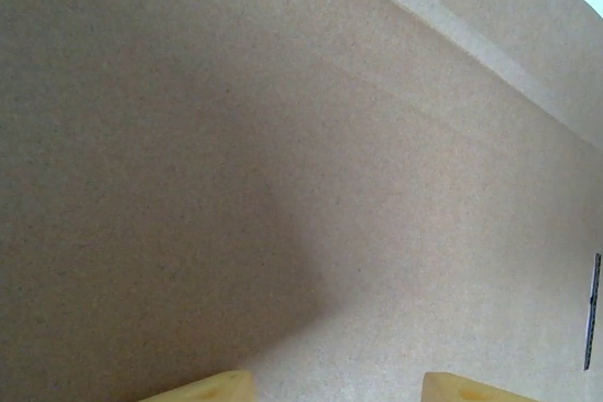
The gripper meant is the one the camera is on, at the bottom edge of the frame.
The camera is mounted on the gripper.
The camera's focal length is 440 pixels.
1. How far from the tips of my gripper is the cardboard seen at (250, 167)?
53 mm
